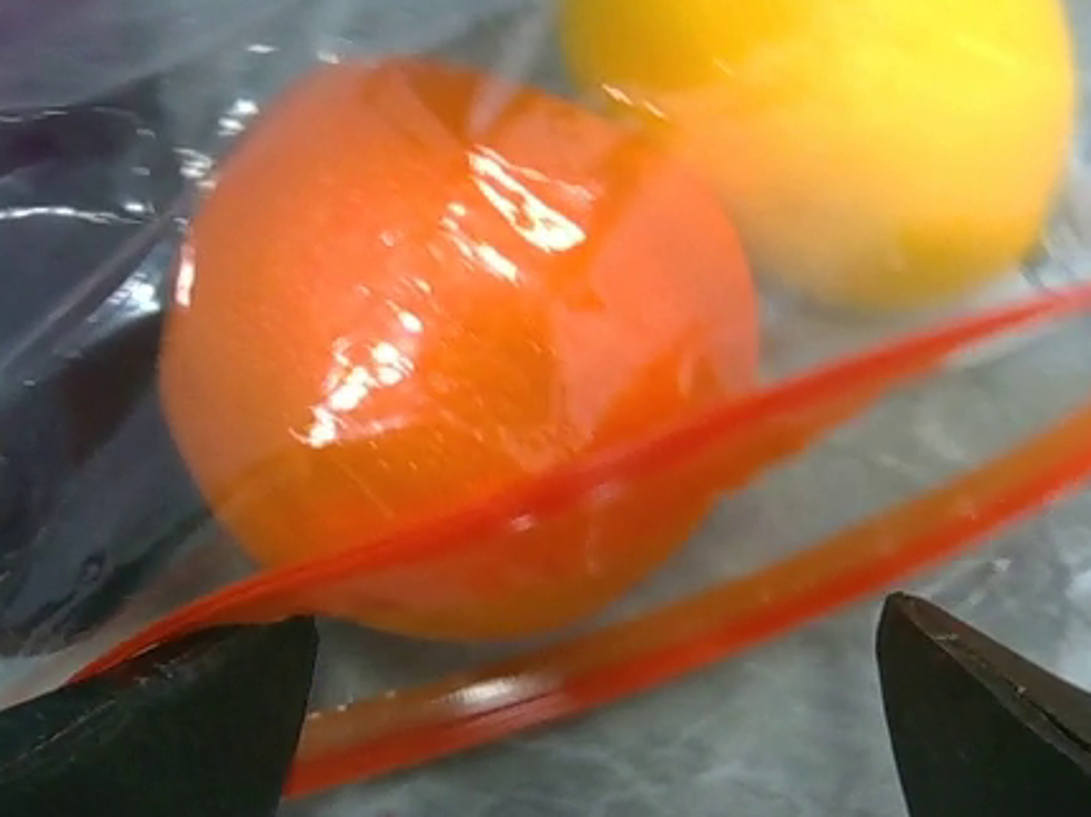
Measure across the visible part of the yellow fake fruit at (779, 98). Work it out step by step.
True span ~ 7.7 cm
Endpoints: (600, 98), (1074, 98)
Apparent span = 1074 - 600 = 474 px
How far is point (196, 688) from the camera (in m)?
0.11
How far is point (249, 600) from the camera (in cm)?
12.6
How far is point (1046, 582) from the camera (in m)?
0.19
